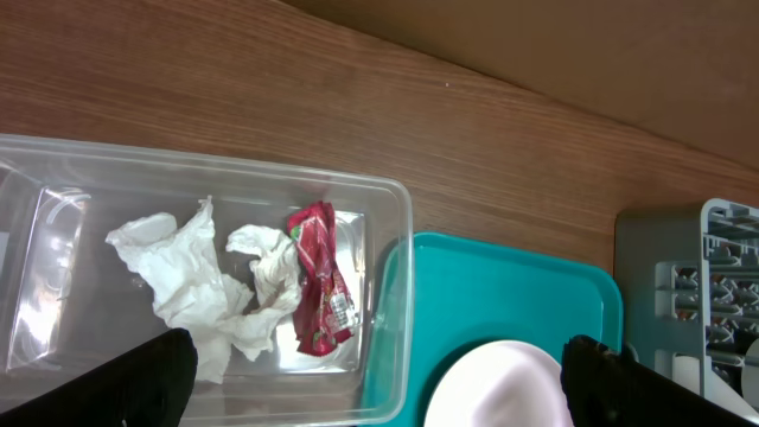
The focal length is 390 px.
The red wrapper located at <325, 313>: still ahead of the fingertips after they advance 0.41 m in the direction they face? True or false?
False.

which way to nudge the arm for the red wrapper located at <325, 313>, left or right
Left.

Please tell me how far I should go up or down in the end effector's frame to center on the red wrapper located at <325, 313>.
0.159 m down.

